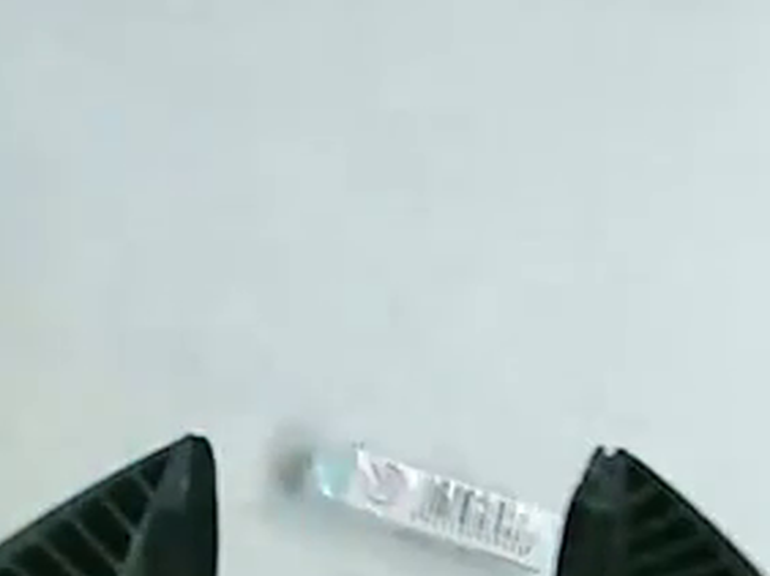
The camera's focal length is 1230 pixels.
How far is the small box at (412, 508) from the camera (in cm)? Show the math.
Actual size ~ 1.5 cm
Edge pixels: (404, 534), (424, 472)
Size in pixels = sqrt((424 - 404)**2 + (534 - 472)**2) = 65 px
Distance = focal length * actual size / size in pixels = 1230 * 1.5 / 65 = 28.4 cm
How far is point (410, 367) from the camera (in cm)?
31.9
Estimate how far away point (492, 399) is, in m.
0.319
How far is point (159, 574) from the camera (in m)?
0.113
